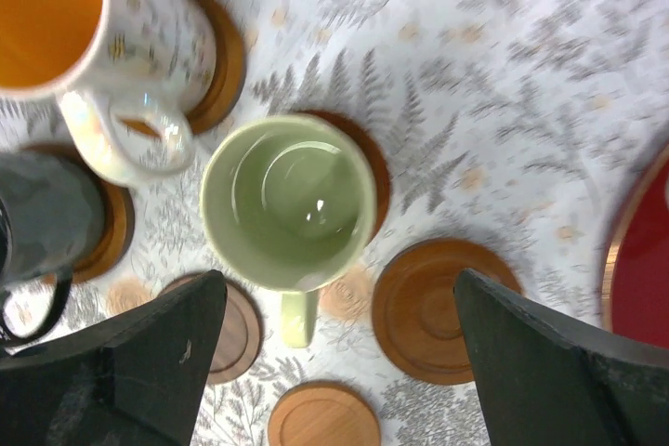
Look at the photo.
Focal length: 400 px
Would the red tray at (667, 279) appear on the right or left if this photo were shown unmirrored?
right

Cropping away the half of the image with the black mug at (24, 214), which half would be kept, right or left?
right

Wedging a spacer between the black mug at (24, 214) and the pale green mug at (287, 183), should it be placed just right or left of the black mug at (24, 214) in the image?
right

